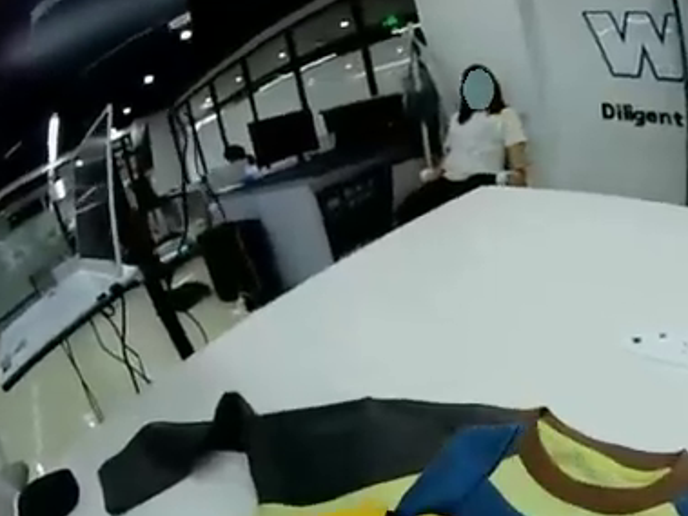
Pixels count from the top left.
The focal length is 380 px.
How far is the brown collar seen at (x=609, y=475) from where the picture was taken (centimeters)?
17.3 cm
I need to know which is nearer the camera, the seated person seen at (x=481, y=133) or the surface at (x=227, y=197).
the seated person seen at (x=481, y=133)
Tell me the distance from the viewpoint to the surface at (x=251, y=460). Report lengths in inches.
9.9 in
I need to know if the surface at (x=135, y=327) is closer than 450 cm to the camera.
yes
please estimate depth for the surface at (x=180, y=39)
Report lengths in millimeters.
4019 mm
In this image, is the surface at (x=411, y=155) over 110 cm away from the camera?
yes
